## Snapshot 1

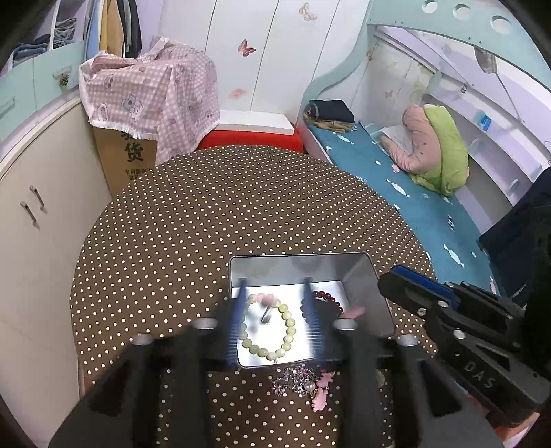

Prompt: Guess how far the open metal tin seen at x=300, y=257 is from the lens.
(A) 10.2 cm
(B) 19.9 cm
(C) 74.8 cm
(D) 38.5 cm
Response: (B) 19.9 cm

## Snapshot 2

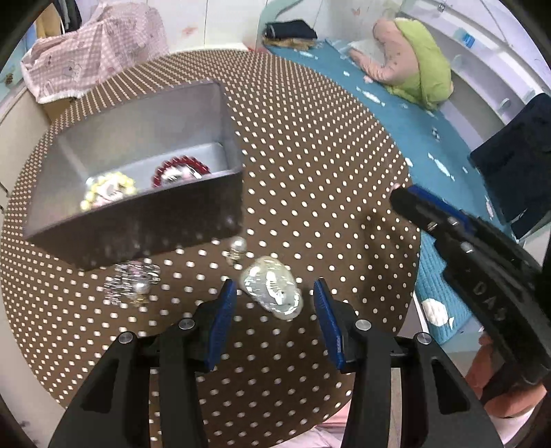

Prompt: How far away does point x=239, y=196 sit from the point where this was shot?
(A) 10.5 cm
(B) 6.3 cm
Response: (A) 10.5 cm

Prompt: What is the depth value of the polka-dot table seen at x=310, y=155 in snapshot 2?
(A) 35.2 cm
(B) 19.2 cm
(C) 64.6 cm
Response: (B) 19.2 cm

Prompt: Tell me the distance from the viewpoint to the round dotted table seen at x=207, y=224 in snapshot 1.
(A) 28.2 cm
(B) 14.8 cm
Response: (A) 28.2 cm

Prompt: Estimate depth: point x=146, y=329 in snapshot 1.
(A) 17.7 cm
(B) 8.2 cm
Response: (A) 17.7 cm

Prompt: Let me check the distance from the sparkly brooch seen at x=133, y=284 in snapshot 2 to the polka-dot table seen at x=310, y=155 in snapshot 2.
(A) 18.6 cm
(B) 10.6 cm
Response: (A) 18.6 cm

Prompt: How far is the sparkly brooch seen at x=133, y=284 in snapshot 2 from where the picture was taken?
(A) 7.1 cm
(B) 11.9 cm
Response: (B) 11.9 cm

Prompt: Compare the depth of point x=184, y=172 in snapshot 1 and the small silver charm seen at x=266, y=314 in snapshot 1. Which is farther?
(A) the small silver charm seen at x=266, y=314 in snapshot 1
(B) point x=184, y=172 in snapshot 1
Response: (B) point x=184, y=172 in snapshot 1

